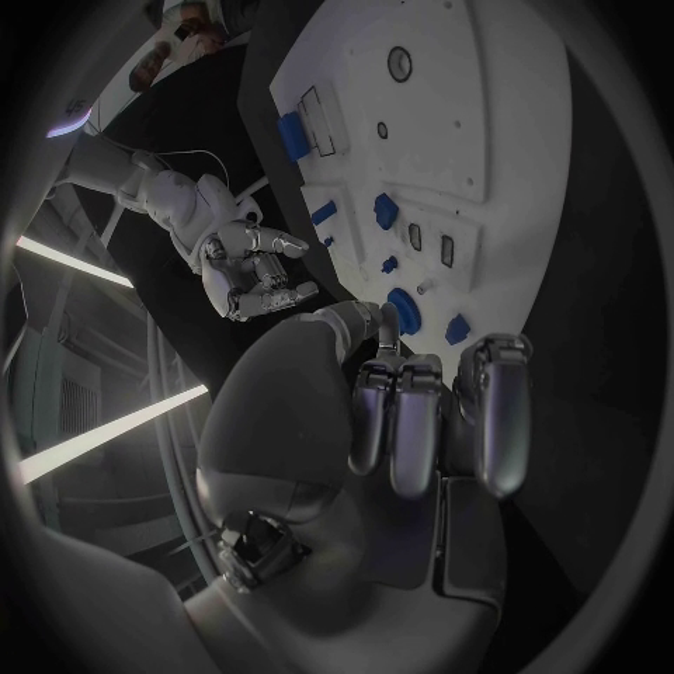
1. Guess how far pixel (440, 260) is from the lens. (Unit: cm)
15.3 centimetres.
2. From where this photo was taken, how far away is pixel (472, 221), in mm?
107 millimetres.
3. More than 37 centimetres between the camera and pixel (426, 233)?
No.
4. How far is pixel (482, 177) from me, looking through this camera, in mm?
78 millimetres.
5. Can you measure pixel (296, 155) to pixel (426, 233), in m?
0.220 metres.
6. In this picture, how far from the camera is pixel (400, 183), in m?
0.142 metres.
